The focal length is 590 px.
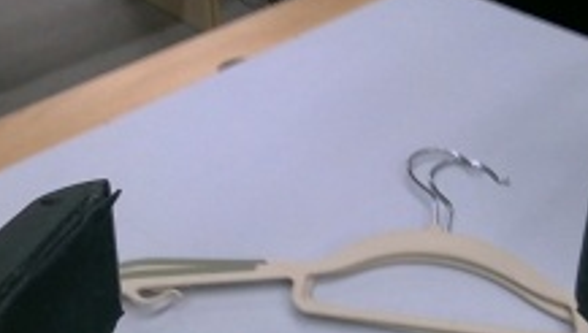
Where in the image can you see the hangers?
[445, 291]

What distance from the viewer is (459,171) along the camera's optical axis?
0.409 metres

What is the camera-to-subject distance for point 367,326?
31.3cm

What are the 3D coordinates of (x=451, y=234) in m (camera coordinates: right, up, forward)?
(0.096, -0.042, 0.361)

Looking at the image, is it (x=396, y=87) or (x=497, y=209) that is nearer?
(x=497, y=209)

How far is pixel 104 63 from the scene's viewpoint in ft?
5.642

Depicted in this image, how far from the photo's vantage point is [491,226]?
1.212ft

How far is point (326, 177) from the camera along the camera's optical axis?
405mm

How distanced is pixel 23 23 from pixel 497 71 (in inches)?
71.13

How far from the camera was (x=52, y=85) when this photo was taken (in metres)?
1.629

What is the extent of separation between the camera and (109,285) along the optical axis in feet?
0.306

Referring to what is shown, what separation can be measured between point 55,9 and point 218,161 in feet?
5.955

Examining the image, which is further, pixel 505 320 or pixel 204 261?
pixel 204 261

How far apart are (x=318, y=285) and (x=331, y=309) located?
2.1 centimetres

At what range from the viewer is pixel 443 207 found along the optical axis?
1.254 ft

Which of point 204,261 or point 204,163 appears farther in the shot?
point 204,163

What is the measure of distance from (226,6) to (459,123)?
1.489 meters

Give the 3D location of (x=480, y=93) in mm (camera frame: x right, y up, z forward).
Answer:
(152, 60, 482)
